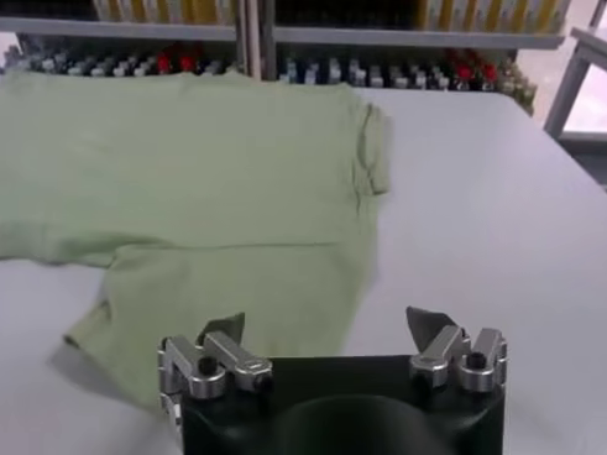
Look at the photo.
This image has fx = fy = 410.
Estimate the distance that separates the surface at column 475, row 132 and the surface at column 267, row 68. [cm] 89.0 centimetres
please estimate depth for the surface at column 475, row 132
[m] 0.520 metres
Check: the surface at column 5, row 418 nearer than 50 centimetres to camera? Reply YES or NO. YES
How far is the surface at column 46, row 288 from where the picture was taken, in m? 0.299 metres
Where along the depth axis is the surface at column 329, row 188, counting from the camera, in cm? 40.6 centimetres
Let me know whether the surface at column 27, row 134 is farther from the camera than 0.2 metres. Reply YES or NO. YES
